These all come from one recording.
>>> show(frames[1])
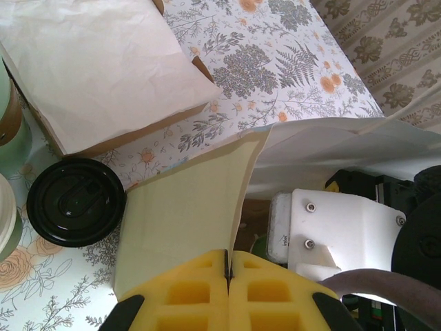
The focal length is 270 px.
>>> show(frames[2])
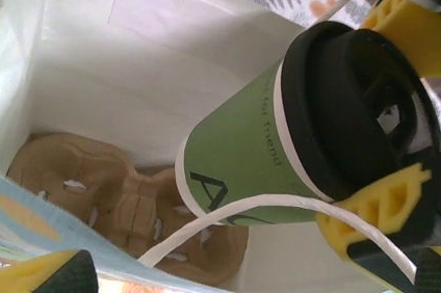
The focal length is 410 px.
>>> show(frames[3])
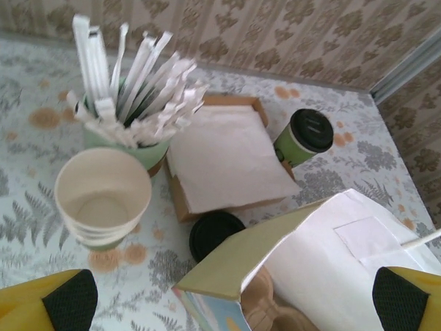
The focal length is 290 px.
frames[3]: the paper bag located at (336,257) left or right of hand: Right.
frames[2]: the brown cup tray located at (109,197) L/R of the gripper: Left.
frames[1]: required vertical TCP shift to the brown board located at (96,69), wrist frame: Up 37 millimeters.
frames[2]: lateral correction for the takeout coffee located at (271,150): Right 7 millimeters.
